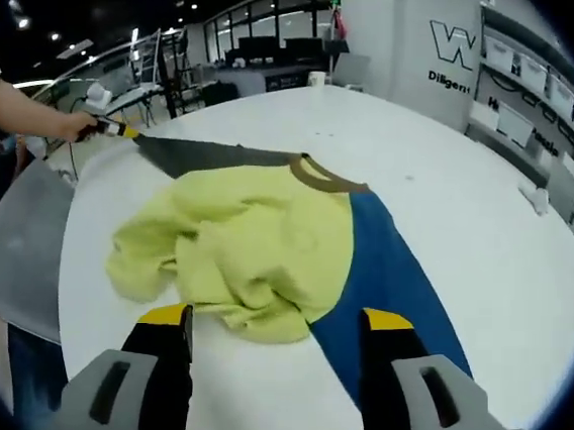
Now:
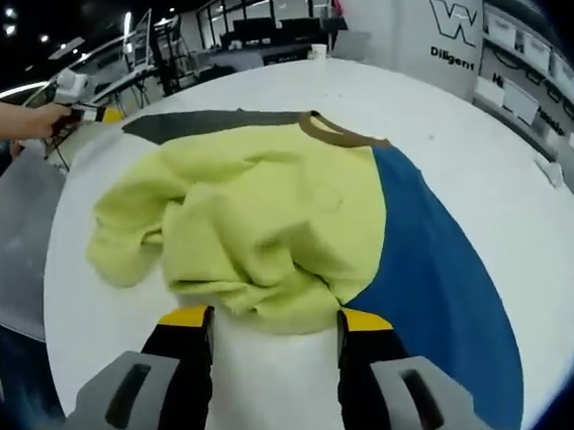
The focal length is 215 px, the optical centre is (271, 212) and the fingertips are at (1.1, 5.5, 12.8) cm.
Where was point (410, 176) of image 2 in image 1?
[381, 221]
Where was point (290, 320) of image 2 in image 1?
[272, 333]
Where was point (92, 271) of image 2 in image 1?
[110, 287]
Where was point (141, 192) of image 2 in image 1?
[156, 226]
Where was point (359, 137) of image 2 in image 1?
[341, 182]
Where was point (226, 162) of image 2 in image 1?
[227, 204]
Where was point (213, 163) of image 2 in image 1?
[216, 204]
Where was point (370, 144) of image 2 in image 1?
[348, 191]
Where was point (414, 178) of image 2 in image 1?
[385, 223]
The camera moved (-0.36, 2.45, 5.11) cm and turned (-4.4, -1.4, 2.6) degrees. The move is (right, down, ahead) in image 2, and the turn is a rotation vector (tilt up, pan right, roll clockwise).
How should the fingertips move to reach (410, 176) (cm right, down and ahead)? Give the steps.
Match in image 1: (381, 221)
Lens distortion: too large to triangulate
Depth by eye ≈ 19.3 cm
Right of the camera ≈ 15.0 cm
Down from the camera ≈ -3.9 cm
From the fingertips = (right, down, depth) - fingertips = (15.0, -3.9, 19.3) - (1.1, 5.5, 12.8) = (13.9, -9.4, 6.5) cm
Would the fingertips close on that exact spot? no
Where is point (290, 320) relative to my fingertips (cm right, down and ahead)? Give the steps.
Match in image 1: (272, 333)
Lens distortion: too large to triangulate
Depth by eye ≈ 11.1 cm
Right of the camera ≈ 1.1 cm
Down from the camera ≈ 6.2 cm
From the fingertips = (right, down, depth) - fingertips = (1.1, 6.2, 11.1) - (1.1, 5.5, 12.8) = (0.0, 0.7, -1.7) cm
Would the fingertips close on that exact spot? yes
